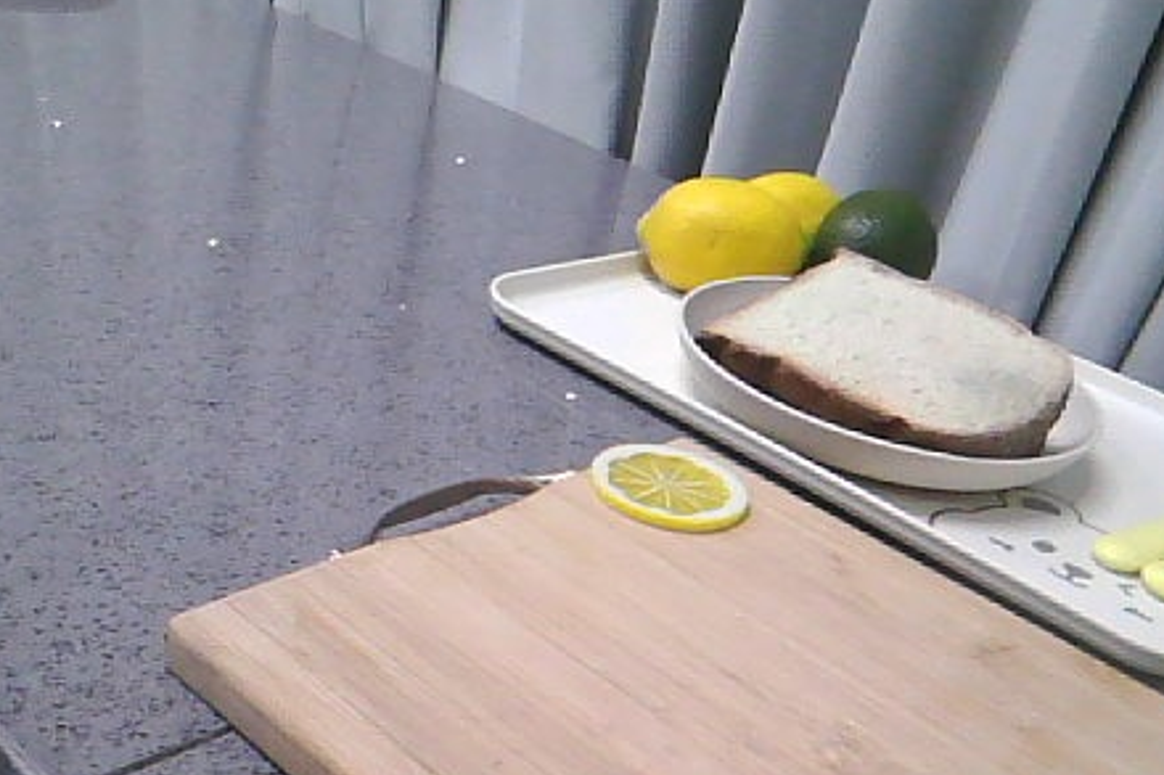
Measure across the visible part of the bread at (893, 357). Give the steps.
True size: about 13.9 cm
Edge pixels: (754, 303), (1054, 421)
Size in pixels = sqrt((1054 - 754)^2 + (421 - 303)^2) = 322 px
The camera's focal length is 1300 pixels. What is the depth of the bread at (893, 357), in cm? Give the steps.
Depth = focal length * true size / size in pixels = 1300 * 13.9 / 322 = 56.1 cm
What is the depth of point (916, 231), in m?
0.70
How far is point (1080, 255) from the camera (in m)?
0.76
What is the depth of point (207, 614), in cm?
36.2
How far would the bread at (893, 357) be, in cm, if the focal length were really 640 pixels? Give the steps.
Depth = focal length * true size / size in pixels = 640 * 13.9 / 322 = 27.6 cm
